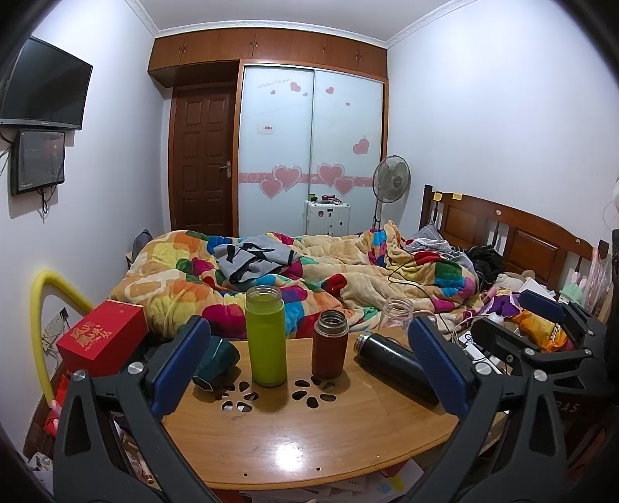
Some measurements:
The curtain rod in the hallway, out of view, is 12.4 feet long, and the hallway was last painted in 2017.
Q1. Find the depth of the black flask located at (x=395, y=366). Give it in millimeters. A rough figure will do.
A1. 376mm.

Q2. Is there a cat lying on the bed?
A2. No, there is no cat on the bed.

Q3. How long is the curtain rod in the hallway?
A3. 12.4 feet

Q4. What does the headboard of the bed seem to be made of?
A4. Dark brown wood

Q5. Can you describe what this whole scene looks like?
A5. It is a lived-in bedroom with an unmade bed covered in colourful bedding and clothes, and a wooden table with several drink containers in front. Behind the bed are a dark wooden door, a sliding wardrobe with heart decorations and a standing fan. Dark gripper arms with blue pads reach in from both sides.

